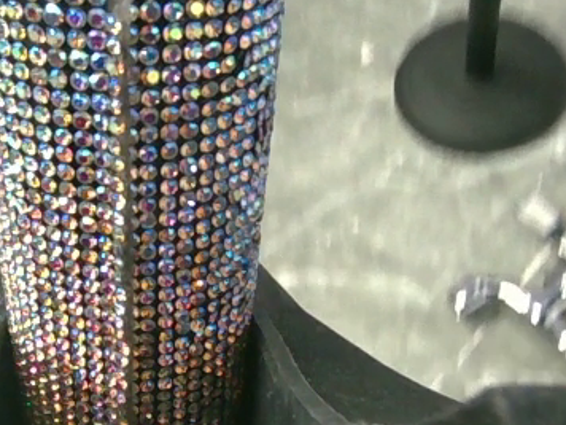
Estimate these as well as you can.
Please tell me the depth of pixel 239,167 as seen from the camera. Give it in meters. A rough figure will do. 0.08 meters
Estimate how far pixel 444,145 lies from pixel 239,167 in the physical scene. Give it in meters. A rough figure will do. 0.41 meters
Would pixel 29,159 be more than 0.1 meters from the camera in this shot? no
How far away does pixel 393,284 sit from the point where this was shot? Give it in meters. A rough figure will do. 0.46 meters
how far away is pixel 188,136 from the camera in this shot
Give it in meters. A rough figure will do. 0.08 meters
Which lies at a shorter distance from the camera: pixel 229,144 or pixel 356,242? pixel 229,144
